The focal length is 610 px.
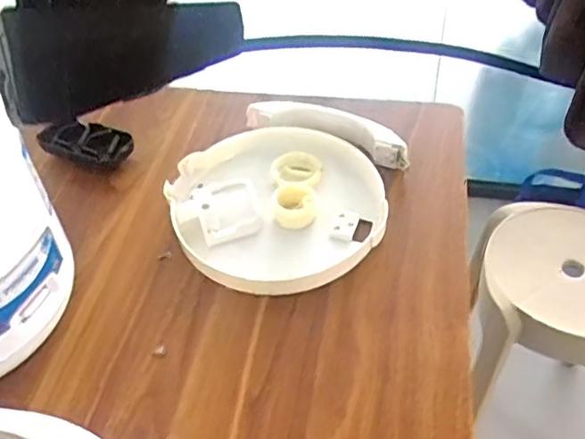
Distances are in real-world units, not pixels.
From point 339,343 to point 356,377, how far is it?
0.032 m

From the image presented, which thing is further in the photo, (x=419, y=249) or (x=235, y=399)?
(x=419, y=249)

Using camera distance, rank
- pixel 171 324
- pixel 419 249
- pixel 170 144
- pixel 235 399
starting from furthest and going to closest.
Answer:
pixel 170 144
pixel 419 249
pixel 171 324
pixel 235 399

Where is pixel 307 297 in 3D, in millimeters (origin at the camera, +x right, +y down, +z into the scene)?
(13, 69, 535)

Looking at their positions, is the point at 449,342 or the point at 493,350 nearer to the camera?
the point at 449,342

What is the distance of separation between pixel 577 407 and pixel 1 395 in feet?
3.263

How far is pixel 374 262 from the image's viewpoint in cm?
56.8

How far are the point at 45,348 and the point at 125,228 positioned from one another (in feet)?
0.491

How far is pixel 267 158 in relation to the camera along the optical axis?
0.670m

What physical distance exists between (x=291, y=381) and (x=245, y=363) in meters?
0.041

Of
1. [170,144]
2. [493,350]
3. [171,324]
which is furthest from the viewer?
[493,350]

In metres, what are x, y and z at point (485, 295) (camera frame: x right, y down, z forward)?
(0.293, 0.116, 0.922)

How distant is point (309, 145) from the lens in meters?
0.663

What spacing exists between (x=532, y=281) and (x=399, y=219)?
0.409 m

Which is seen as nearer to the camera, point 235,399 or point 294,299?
point 235,399

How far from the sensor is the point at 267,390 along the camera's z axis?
0.474m

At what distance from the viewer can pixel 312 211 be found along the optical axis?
591mm

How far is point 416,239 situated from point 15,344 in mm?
364

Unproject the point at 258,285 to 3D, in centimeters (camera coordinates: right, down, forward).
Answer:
(-3.1, 5.9, 54.3)

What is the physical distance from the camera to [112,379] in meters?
0.491

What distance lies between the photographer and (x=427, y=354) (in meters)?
0.492

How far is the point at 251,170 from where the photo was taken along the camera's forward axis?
668mm

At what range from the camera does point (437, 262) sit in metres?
0.579
